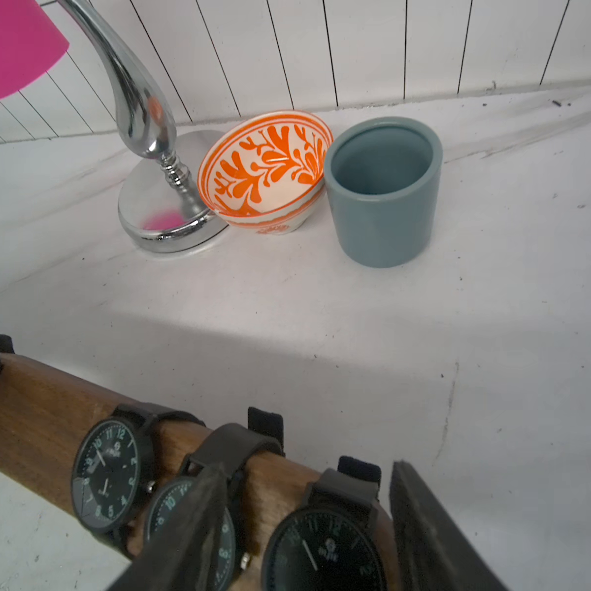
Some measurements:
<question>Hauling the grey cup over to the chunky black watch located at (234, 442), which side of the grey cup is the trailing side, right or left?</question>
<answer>right</answer>
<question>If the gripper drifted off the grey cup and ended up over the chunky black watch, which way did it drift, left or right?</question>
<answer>left</answer>
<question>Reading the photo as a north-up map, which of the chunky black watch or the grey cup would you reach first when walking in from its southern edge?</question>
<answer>the chunky black watch</answer>
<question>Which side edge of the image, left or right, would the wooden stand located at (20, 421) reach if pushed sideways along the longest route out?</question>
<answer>right</answer>
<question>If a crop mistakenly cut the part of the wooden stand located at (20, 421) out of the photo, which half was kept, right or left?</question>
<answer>right</answer>
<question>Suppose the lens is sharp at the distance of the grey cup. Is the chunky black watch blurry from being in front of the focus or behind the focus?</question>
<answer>in front of the focus</answer>
